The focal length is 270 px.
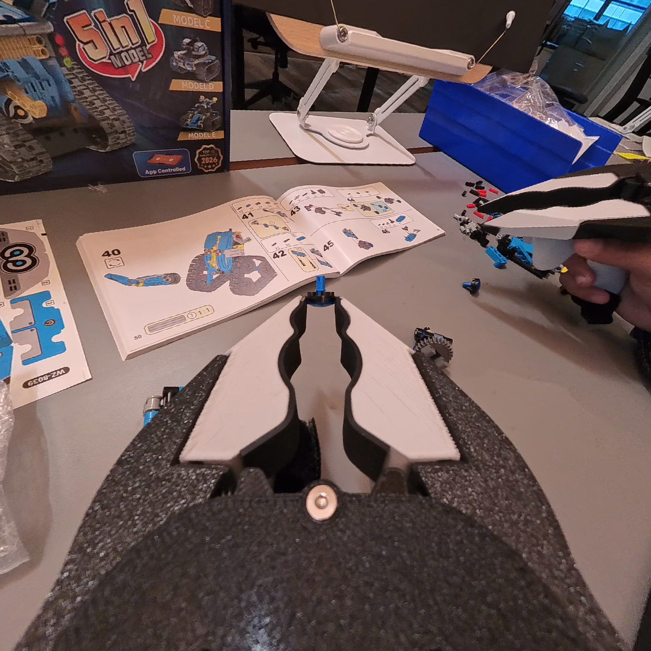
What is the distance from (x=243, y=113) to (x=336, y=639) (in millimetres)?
578

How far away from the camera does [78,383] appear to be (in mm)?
164

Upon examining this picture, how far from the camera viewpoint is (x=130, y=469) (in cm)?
6.0

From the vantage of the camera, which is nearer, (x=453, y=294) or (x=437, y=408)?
(x=437, y=408)

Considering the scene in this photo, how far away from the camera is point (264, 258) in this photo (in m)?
0.246

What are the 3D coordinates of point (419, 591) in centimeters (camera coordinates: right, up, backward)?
(1.4, -4.0, -4.1)

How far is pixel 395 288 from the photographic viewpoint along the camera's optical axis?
276mm

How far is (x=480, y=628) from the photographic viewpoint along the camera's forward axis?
0.038 meters

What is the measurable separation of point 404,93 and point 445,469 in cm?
54.0

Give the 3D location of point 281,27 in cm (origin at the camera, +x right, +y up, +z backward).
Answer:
(-4.3, 29.2, -26.8)

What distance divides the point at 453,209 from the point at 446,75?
0.169 meters

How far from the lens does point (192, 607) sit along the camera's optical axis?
0.130ft

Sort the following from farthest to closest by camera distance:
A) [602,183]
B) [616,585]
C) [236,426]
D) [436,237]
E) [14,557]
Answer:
[436,237] > [602,183] > [616,585] > [14,557] > [236,426]

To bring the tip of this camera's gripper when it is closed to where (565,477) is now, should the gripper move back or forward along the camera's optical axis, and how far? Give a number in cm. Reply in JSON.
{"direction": "forward", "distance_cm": 4.2}

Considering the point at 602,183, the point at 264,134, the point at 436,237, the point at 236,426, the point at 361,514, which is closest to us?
the point at 361,514

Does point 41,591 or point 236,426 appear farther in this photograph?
point 41,591

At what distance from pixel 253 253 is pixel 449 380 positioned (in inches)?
8.31

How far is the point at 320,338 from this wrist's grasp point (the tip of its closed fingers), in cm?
7.3

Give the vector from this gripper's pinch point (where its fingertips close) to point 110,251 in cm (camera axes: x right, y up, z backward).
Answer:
(-17.6, 4.6, -7.1)

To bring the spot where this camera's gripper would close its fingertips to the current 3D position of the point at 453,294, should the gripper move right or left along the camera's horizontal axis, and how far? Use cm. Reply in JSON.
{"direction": "right", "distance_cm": 13.6}

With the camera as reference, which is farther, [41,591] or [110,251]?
[110,251]

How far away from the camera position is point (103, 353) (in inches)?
6.99

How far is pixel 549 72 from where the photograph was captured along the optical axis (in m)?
4.316

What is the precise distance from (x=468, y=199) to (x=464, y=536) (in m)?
0.498

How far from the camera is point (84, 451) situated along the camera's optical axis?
14.6cm

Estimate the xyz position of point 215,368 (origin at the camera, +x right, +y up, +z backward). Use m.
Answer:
(-0.036, -0.014, -0.088)

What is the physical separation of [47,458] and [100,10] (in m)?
0.288
